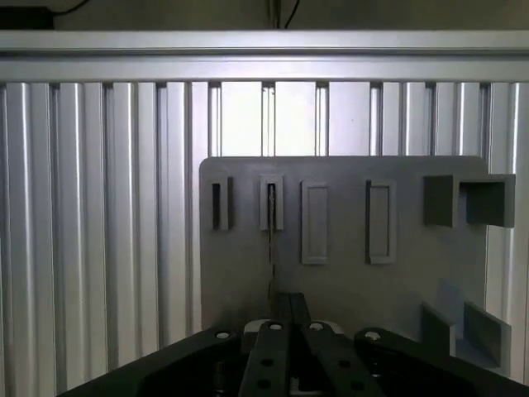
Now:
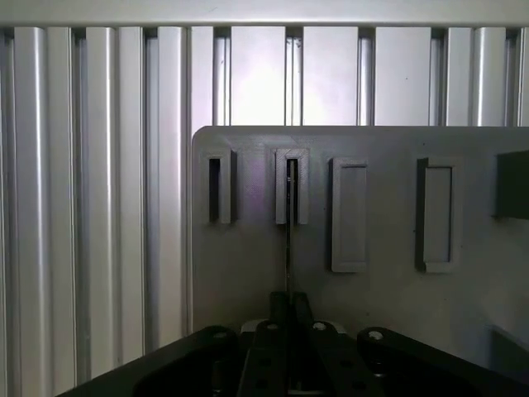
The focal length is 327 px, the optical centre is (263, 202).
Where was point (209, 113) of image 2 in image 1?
[205, 144]
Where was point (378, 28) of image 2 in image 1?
[331, 82]
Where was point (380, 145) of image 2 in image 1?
[334, 168]
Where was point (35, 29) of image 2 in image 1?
[76, 85]
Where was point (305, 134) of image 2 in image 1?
[281, 162]
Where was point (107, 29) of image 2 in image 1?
[129, 84]
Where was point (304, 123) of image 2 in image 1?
[277, 151]
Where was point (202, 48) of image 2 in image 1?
[200, 97]
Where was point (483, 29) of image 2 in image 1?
[408, 83]
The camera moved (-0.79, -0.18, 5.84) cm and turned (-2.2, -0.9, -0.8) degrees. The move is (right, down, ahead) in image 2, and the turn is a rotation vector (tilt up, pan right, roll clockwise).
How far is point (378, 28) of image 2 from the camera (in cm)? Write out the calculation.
In image 1: (331, 82)
Lens distortion: small
Without the rotation = (331, 82) rotated by (2.2, 0.9, 0.8) degrees = (339, 68)
Parallax in y = 68 - 28 = 40 px
Pixels from centre = 68 - 202 = -134 px
Depth = (focal length · move down - pixels from centre · move ahead) / parallax = (327 · (-0.18) - (-134) · 5.84) / 40 = (-58.86 - (-782.56)) / 40 = 723.7 / 40 = 18.1 cm
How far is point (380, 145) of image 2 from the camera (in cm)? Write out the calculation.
In image 1: (334, 168)
Lens distortion: small
Without the rotation = (334, 168) rotated by (2.2, 0.9, 0.8) degrees = (340, 156)
Parallax in x = 340 - 380 = -40 px
Pixels from centre = 340 - 263 = 77 px
Depth = (focal length · move right - pixels from centre · move ahead) / parallax = (327 · (-0.79) - 77 · 5.84) / (-40) = (-258.33 - 449.68) / (-40) = -708.01 / (-40) = 17.7 cm
